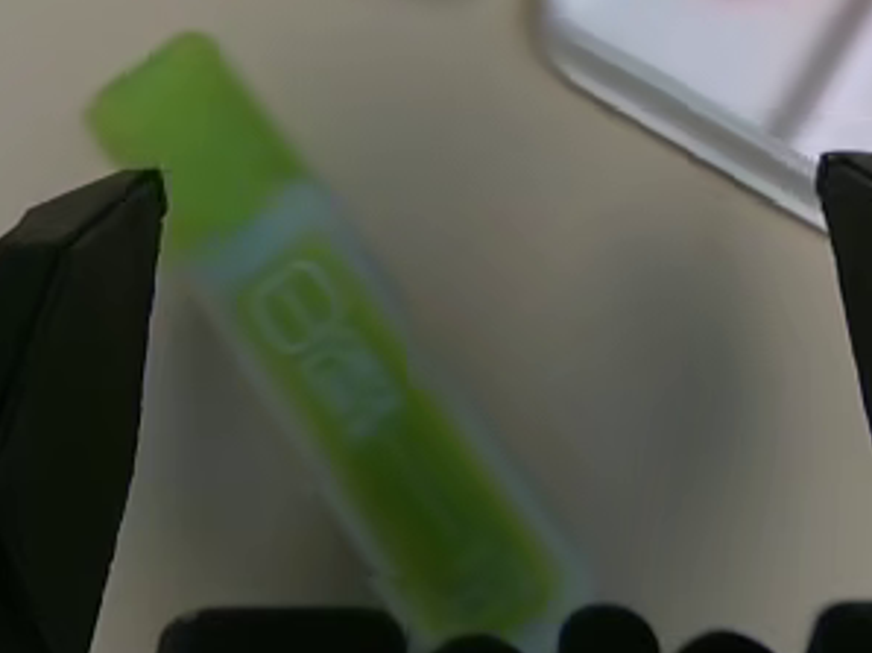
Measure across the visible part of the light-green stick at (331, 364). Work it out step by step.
True span ≈ 2.3 cm
Edges: (271, 406), (399, 319)
Span in pixels = √((399 - 271)² + (406 - 319)²) = 155 px
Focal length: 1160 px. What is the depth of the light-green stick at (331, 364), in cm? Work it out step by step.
Distance from the camera = focal length × true span / span in pixels = 1160 × 2.3 / 155 = 17.2 cm
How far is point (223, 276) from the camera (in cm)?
17.4
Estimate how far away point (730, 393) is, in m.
0.170
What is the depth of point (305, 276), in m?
0.173
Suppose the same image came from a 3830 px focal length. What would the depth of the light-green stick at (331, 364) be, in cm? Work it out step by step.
Distance from the camera = focal length × true span / span in pixels = 3830 × 2.3 / 155 = 56.8 cm
